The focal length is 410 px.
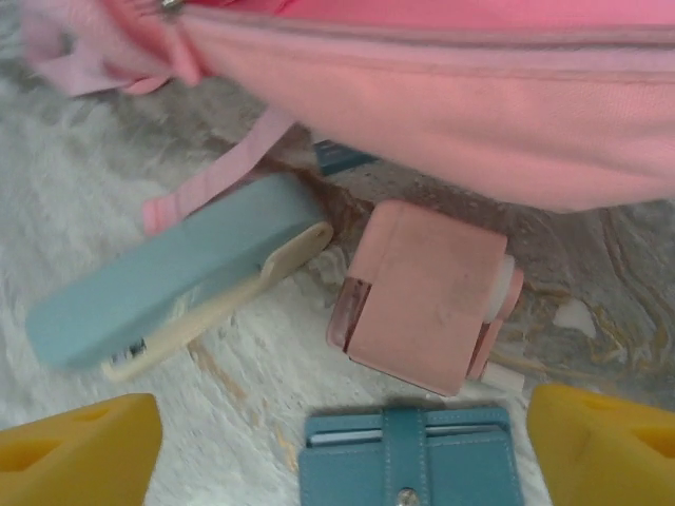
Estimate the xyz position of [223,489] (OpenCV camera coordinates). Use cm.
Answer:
(-6.2, 12.6, 21.7)

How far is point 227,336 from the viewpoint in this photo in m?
0.24

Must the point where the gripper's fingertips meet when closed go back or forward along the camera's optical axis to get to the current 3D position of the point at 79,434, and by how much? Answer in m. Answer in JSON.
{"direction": "back", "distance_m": 0.022}

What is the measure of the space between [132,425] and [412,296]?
121mm

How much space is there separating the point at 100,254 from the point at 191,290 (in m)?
0.11

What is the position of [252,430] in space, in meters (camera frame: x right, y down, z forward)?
(-0.047, 0.097, 0.224)

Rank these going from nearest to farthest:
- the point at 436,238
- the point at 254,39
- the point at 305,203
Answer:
the point at 254,39
the point at 436,238
the point at 305,203

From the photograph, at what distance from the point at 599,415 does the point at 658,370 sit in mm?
179

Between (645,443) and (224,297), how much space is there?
0.19m

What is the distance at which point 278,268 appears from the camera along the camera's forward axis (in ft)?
0.74

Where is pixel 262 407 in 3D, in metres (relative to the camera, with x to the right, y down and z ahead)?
(-0.042, 0.085, 0.226)

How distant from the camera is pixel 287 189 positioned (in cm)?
21.1

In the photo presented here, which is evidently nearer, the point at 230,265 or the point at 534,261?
the point at 230,265

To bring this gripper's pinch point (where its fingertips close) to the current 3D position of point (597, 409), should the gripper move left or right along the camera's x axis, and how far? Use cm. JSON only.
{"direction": "right", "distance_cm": 4.7}

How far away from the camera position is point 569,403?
0.261 feet

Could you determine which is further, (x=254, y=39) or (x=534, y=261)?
(x=534, y=261)

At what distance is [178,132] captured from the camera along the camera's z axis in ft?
0.93

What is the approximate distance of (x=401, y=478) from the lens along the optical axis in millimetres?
193

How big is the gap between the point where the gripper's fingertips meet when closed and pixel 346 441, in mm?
127

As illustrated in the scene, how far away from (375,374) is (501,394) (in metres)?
0.07

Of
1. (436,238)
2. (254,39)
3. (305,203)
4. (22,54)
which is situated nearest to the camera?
(254,39)

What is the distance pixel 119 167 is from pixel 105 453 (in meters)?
0.25

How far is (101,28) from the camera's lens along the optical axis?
183mm

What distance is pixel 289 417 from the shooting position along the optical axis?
0.731ft

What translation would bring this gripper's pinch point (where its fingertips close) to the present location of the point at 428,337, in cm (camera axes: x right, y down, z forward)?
(3.7, 0.0, 7.9)

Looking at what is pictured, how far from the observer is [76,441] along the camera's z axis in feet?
0.23

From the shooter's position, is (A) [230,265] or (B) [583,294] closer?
(A) [230,265]
